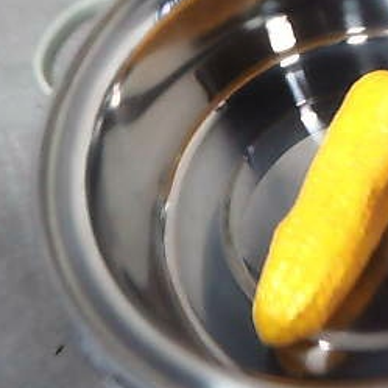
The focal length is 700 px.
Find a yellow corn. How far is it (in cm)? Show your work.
Pixel: (345, 204)
Opposite edges: (301, 187), (386, 234)
Size in the image = √((386 − 301)² + (234 − 187)²) = 97 px
Physical size ≈ 4.0 cm
Distance from the camera = focal length × physical size / size in the image = 700 × 4.0 / 97 = 28.9 cm
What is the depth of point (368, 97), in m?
0.30
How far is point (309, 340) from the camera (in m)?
0.28
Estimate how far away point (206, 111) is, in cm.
36.6
